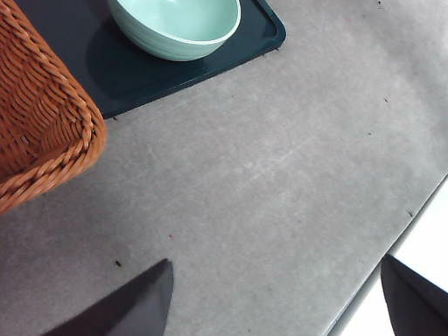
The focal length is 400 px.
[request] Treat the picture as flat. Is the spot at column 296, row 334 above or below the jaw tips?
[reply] below
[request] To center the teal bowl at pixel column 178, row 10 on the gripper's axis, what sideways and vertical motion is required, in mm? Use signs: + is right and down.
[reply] [-103, -84]
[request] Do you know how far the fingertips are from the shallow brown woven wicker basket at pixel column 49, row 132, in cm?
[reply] 22
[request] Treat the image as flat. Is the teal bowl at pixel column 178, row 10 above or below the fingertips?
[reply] above
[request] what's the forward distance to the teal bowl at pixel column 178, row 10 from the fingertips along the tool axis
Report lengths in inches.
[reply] 13
